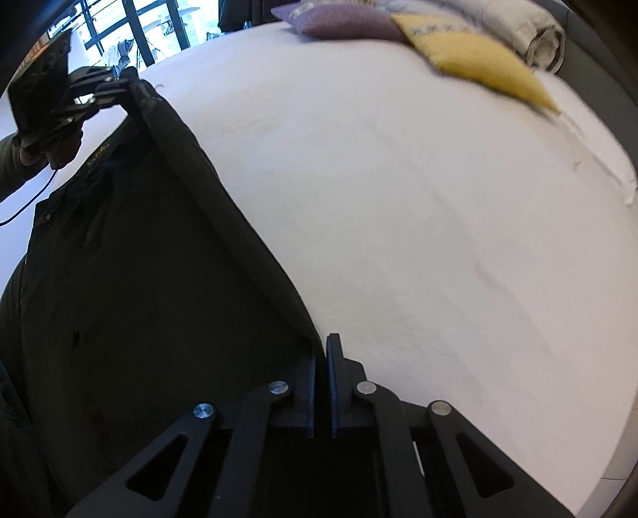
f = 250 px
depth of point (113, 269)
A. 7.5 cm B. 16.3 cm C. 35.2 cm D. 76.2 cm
B

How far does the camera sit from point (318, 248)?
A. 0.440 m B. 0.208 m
B

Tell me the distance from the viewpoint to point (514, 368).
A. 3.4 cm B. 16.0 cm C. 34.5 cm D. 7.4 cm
B

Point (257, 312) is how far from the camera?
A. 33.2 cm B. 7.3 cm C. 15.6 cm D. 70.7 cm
C

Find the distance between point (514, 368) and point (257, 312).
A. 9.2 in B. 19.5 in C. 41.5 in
A

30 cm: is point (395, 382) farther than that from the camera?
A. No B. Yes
A

